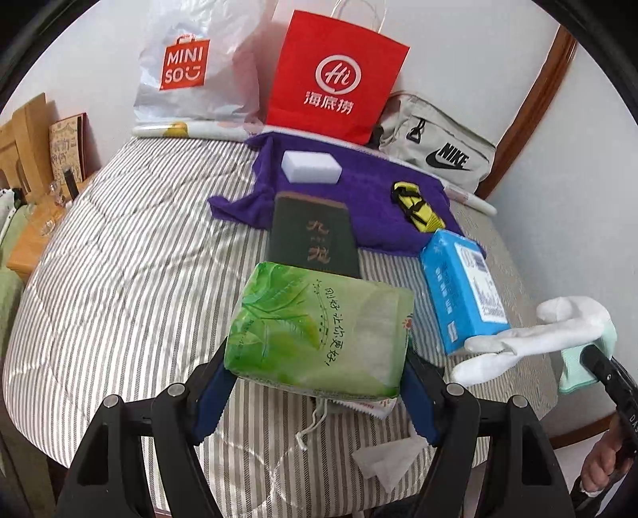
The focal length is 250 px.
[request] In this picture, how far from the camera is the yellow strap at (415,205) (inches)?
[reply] 15.0 in
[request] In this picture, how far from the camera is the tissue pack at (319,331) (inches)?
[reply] 3.6 in
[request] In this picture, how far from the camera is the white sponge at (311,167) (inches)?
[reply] 13.1 in
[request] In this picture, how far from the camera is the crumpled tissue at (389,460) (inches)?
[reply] 6.5 in
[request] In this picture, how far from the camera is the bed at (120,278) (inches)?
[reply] 7.6 in
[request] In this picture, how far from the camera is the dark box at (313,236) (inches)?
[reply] 8.2 in
